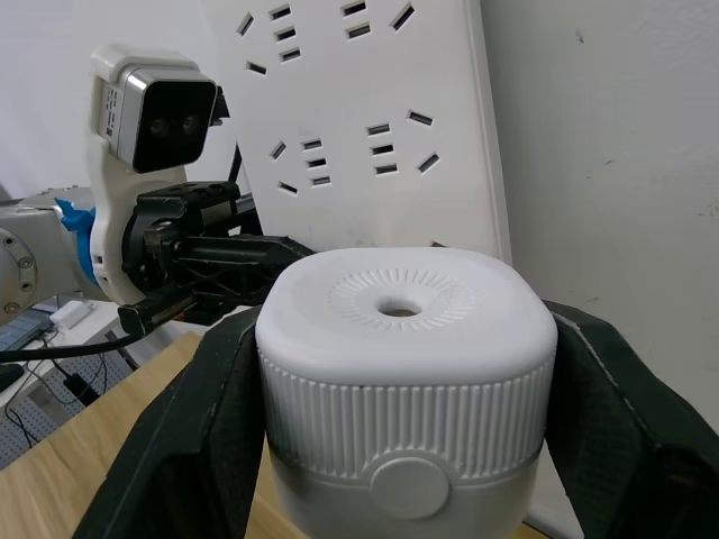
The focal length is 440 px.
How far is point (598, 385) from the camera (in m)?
0.07
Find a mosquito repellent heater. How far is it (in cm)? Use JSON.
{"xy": [407, 375], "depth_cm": 6.6}
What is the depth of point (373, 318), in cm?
8.2
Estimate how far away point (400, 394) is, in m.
0.07
